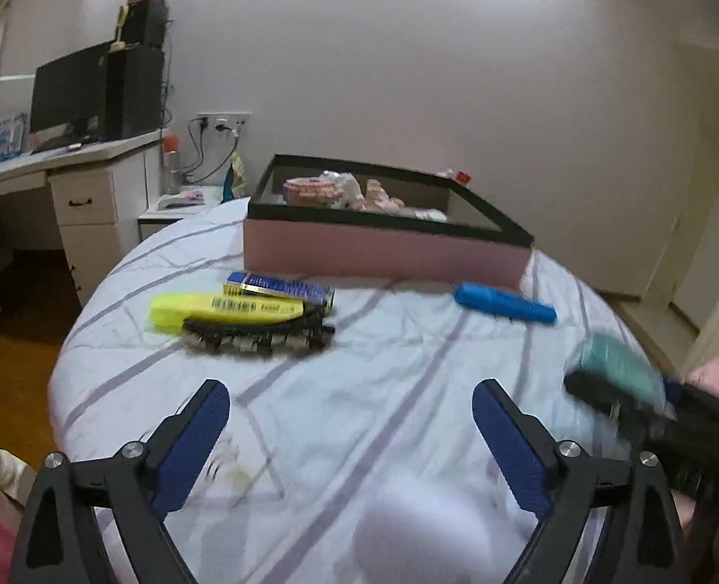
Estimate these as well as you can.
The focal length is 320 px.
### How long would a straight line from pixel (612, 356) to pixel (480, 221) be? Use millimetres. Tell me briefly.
Best guess: 293 mm.

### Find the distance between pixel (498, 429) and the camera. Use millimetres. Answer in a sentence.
That's 89 mm.

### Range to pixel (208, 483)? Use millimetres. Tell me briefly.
Looks like 105 mm.

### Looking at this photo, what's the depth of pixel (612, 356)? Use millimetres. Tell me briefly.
129 mm from the camera.

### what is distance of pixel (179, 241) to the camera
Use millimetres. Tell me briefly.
274 mm from the camera.

